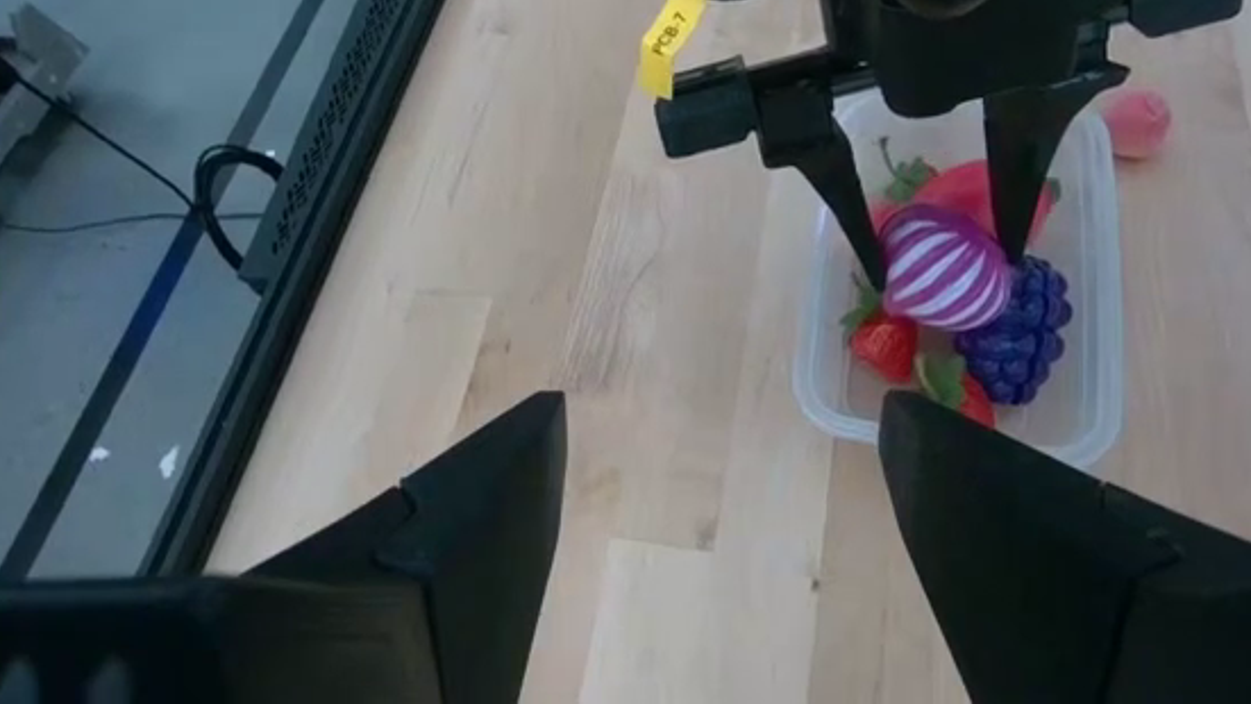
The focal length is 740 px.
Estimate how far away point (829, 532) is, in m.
0.322
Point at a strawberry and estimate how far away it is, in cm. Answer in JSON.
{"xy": [956, 384], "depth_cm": 31.0}
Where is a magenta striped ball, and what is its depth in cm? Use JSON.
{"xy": [945, 291], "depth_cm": 27.0}
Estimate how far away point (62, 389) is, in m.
1.525
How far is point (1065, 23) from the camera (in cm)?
18.4
